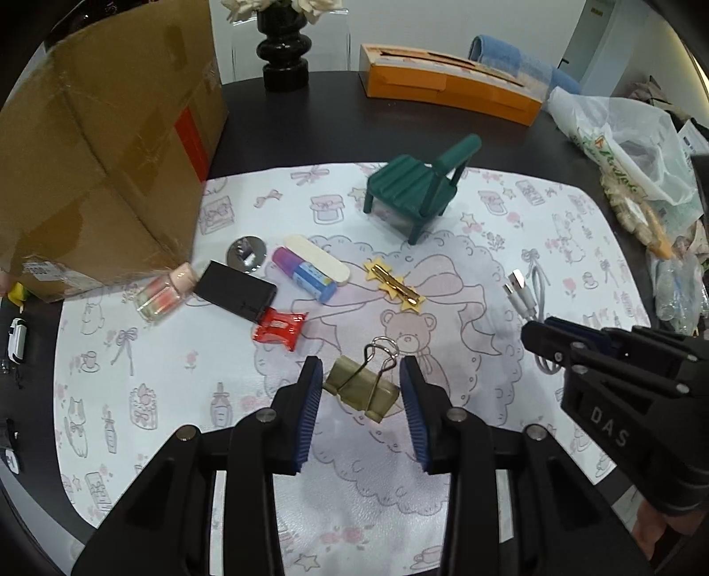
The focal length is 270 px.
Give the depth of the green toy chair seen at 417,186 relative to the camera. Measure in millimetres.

The depth is 207 millimetres.

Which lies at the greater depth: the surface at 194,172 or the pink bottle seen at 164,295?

Farther: the surface at 194,172

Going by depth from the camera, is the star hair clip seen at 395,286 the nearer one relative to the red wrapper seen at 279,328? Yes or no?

No.

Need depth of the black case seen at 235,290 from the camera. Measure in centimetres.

It's about 18.9 centimetres away.

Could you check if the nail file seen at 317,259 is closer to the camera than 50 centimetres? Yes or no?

Yes.

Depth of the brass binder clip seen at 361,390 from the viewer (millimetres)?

I'd say 118 millimetres.

